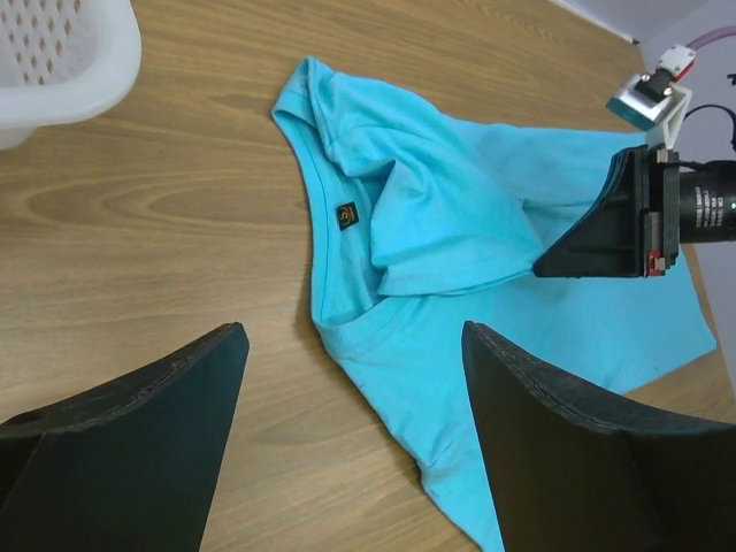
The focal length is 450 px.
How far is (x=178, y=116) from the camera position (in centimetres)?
28.1

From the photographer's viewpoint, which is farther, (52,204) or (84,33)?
(52,204)

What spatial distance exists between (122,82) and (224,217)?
12.5 centimetres

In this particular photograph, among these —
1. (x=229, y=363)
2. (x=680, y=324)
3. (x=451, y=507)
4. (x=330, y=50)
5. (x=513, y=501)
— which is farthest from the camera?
(x=680, y=324)

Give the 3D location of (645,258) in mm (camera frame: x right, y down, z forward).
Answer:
(207, -18, 337)

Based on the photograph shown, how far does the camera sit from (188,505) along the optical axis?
101 millimetres

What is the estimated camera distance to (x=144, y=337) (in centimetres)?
24.4

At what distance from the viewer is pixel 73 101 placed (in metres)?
0.153

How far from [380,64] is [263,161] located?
159 mm

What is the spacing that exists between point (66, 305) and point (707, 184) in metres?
0.421

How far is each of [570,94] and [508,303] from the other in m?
0.338

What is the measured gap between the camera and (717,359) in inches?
26.25

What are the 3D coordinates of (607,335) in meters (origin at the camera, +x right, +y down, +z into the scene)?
(0.267, 0.060, 0.505)

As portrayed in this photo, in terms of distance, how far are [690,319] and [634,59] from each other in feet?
1.414

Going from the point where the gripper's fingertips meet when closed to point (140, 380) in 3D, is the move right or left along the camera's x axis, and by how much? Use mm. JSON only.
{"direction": "left", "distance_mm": 43}

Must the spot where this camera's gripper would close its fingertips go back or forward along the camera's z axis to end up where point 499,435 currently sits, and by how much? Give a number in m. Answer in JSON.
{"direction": "back", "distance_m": 0.043}

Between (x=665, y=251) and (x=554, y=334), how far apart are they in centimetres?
14.4

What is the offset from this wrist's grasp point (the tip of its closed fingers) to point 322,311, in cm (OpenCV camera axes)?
(-2.7, 0.3, 15.3)

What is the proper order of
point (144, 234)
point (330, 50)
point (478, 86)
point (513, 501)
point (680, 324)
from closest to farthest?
point (513, 501) < point (144, 234) < point (330, 50) < point (478, 86) < point (680, 324)

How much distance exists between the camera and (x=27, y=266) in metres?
0.221

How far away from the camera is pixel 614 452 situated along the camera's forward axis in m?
0.057

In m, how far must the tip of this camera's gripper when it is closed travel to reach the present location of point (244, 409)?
0.148

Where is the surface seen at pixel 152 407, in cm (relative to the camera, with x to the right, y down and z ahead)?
(-4.2, 2.4, 8.6)

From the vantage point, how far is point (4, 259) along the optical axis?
0.712 ft

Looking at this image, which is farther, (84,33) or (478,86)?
(478,86)

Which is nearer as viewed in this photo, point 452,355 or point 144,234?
point 144,234

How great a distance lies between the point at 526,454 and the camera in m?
0.089
